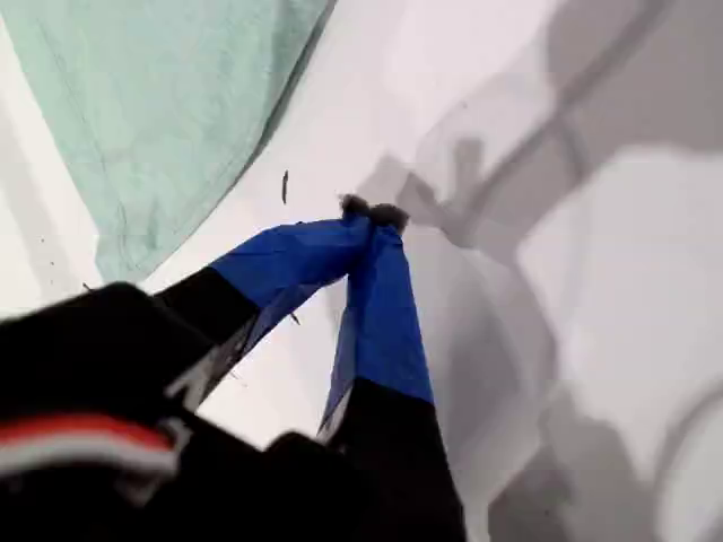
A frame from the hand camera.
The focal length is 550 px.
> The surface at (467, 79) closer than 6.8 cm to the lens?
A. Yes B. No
B. No
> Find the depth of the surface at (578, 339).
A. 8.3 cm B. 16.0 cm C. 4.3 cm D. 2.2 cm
B. 16.0 cm
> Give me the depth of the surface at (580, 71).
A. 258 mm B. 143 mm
B. 143 mm
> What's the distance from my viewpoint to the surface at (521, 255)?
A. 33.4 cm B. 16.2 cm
B. 16.2 cm
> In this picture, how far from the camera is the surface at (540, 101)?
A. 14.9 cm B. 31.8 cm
A. 14.9 cm
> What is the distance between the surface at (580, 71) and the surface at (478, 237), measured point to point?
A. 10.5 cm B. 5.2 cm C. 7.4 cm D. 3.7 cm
B. 5.2 cm
